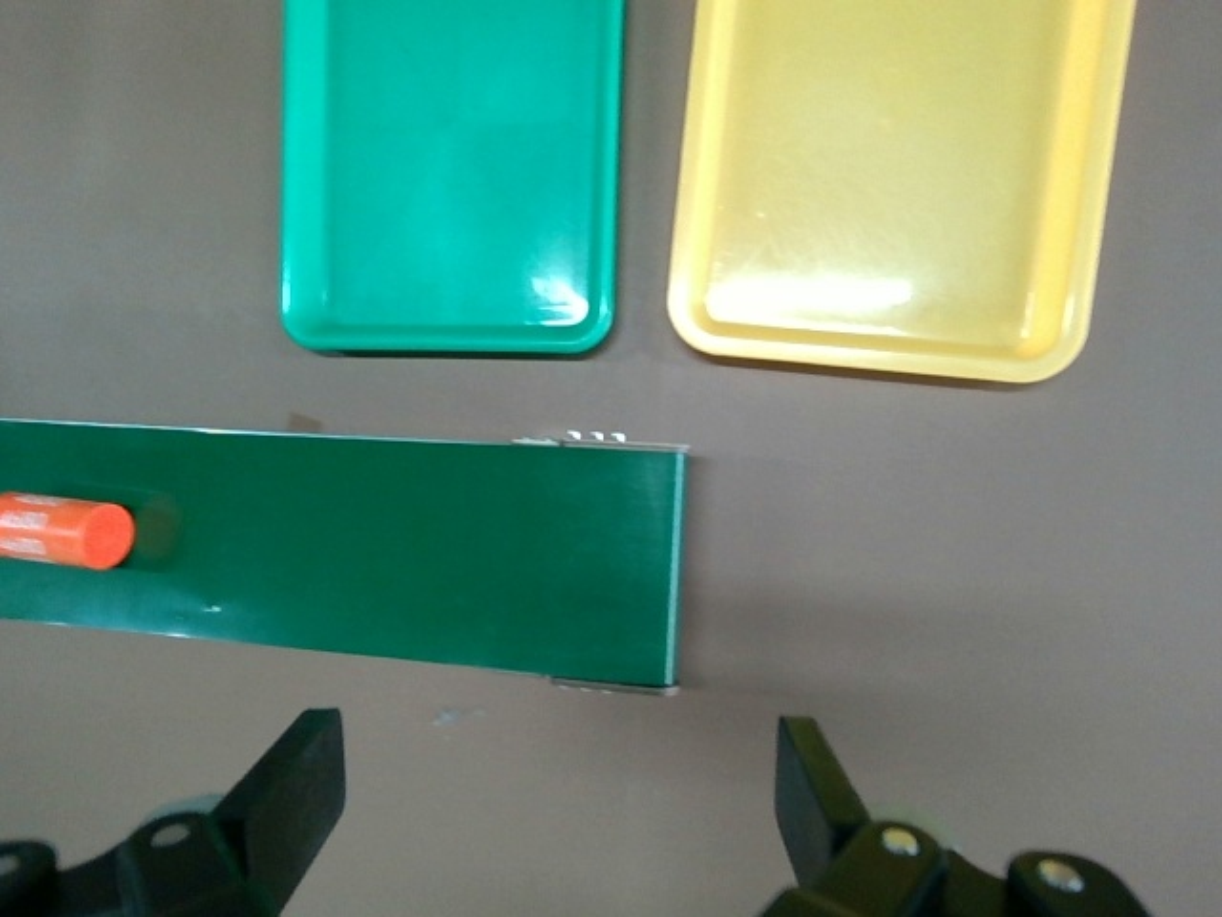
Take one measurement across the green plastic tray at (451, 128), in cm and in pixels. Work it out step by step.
Physical span ≈ 25.1 cm
Edge pixels: (283, 173), (615, 177)
Span in the image = √((615 − 283)² + (177 − 173)²) = 332 px
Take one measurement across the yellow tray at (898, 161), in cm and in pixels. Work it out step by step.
Physical span ≈ 26.5 cm
Edge pixels: (683, 155), (1105, 194)
Span in the image = √((1105 − 683)² + (194 − 155)²) = 424 px
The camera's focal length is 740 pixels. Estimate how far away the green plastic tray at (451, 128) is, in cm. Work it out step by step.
Depth = focal length × physical span / span in the image = 740 × 25.1 / 332 = 55.9 cm
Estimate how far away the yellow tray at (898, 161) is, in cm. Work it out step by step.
Depth = focal length × physical span / span in the image = 740 × 26.5 / 424 = 46.2 cm
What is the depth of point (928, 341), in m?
0.50
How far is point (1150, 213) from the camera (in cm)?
47.3
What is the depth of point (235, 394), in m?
0.59
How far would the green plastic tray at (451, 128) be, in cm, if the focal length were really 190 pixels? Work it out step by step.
Depth = focal length × physical span / span in the image = 190 × 25.1 / 332 = 14.4 cm
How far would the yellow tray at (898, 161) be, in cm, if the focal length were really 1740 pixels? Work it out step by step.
Depth = focal length × physical span / span in the image = 1740 × 26.5 / 424 = 108.8 cm
